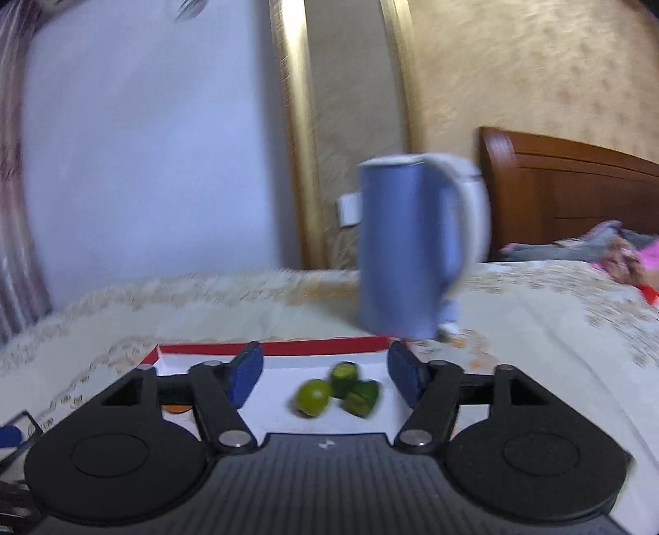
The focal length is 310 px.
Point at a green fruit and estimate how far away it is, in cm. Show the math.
Location: (312, 398)
Edges: (298, 389), (328, 404)
Apparent size = sqrt((328 - 298)^2 + (404 - 389)^2) = 34 px
True size ≈ 3.1 cm
Depth = focal length * true size / apparent size = 310 * 3.1 / 34 = 28.3 cm
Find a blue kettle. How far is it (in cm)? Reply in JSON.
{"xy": [424, 227], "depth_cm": 34.7}
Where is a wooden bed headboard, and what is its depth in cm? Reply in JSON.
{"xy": [550, 188], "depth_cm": 86.7}
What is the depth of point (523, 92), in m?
0.851
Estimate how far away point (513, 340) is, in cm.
34.4
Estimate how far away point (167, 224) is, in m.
0.975
